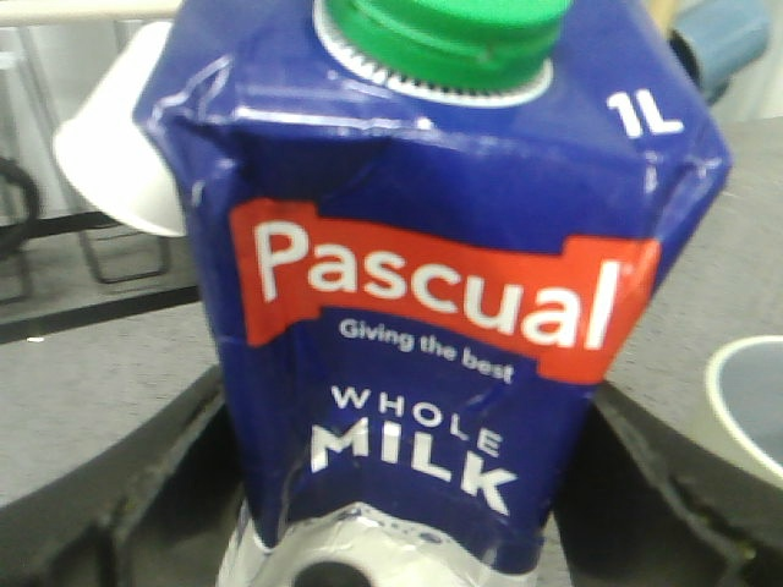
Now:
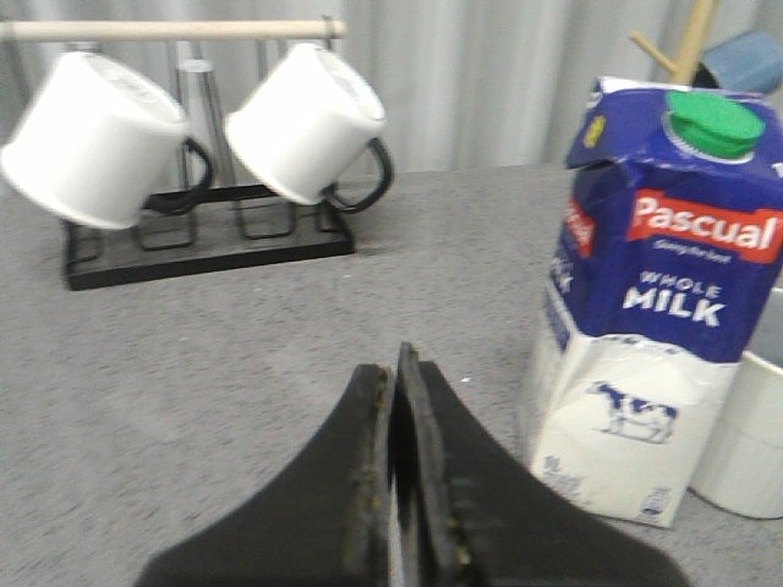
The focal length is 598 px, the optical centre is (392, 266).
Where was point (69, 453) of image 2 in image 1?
out of view
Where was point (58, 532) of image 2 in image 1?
out of view
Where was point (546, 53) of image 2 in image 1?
hidden
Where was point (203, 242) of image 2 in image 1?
[50, 290]
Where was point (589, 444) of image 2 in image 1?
out of view
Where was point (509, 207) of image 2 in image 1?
hidden
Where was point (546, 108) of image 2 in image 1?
hidden
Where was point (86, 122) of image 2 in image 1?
out of view
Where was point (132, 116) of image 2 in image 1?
out of view
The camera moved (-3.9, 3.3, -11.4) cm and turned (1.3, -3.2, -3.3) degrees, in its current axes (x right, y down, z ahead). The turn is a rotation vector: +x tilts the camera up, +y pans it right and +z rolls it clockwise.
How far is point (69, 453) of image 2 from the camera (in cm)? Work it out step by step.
Same point in image 1: out of view, so can't triangulate
Estimated depth: about 32.8 cm
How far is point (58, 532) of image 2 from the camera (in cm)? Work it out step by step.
Same point in image 1: out of view, so can't triangulate
Estimated depth: about 28.8 cm
